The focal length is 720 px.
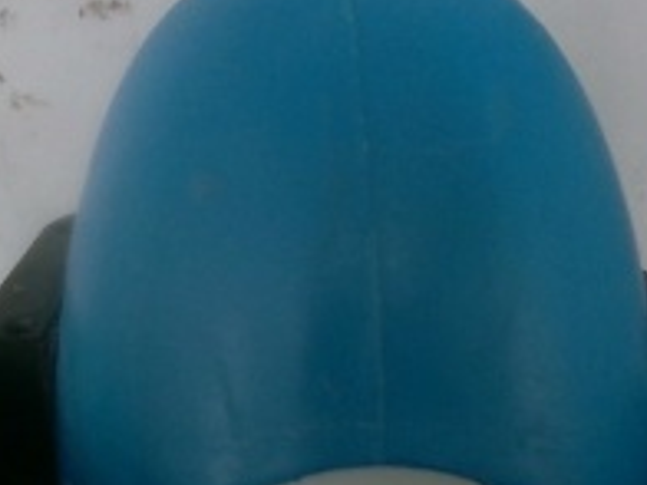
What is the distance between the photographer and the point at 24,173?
213 millimetres

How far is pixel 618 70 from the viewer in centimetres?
21.9

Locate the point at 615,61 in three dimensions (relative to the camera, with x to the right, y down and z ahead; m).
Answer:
(0.085, -0.054, 0.219)

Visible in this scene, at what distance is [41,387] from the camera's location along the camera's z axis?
0.247 ft

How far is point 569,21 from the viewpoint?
214 millimetres

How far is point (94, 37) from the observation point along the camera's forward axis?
0.666ft

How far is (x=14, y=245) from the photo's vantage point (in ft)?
0.719

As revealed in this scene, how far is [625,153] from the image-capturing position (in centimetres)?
22.7

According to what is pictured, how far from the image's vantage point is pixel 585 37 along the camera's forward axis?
216 millimetres

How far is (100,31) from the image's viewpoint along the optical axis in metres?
0.203
